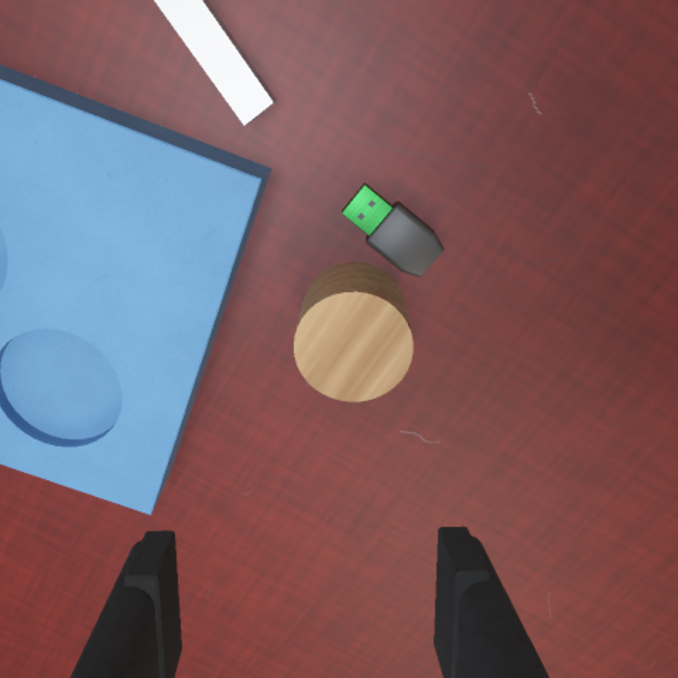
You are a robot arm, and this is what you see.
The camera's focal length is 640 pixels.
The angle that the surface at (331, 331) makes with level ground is 0°.
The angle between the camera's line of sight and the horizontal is 68°.
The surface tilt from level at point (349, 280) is 90°.
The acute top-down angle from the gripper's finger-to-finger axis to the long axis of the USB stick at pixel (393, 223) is 39°.
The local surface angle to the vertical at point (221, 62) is 90°.
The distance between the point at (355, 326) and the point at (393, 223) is 1.5 inches.
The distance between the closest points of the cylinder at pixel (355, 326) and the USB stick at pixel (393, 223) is 0.2 inches.
